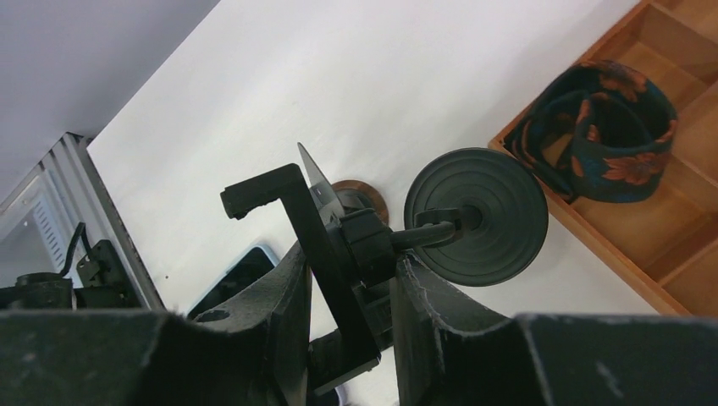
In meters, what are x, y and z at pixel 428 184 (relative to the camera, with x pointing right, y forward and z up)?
(0.060, 0.305, 0.016)

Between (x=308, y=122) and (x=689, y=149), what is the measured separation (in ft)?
1.248

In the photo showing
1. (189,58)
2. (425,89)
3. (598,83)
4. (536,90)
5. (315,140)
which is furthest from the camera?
(189,58)

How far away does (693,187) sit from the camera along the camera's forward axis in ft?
0.970

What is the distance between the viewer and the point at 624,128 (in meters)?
0.261

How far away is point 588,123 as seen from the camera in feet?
0.865

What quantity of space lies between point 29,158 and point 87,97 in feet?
0.493

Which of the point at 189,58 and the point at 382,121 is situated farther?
the point at 189,58

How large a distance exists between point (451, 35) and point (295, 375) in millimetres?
406

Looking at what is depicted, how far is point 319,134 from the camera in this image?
446mm

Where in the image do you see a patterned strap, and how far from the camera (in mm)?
(622,131), 259 mm

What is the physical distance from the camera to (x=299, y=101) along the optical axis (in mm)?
461

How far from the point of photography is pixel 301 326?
0.111m

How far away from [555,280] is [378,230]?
0.945 ft

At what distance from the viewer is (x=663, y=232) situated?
1.039 feet

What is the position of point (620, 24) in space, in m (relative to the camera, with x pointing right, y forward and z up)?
(0.225, 0.310, 0.154)

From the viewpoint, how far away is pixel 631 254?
32.3cm

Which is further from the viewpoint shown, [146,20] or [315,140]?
[146,20]
